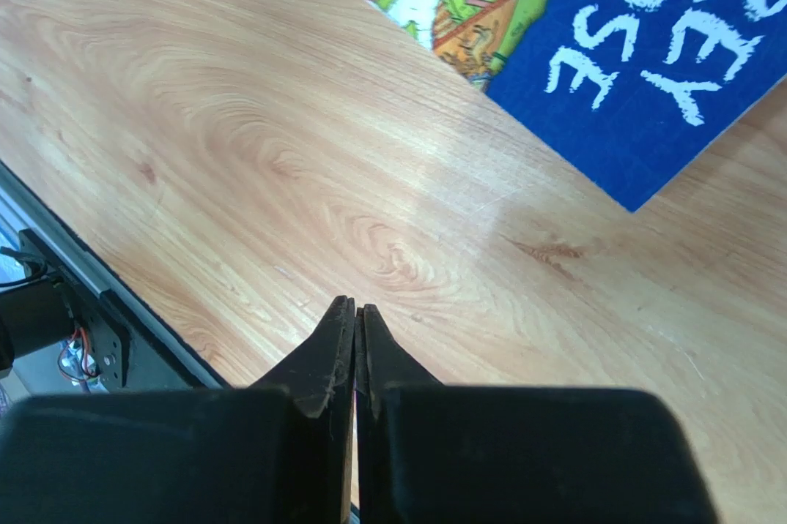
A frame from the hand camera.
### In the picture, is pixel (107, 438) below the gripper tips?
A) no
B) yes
B

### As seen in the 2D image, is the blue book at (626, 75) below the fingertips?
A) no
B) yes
A

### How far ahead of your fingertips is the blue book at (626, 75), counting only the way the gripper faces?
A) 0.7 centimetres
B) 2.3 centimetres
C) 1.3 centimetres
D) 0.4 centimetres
B

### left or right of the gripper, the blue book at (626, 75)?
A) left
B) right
B

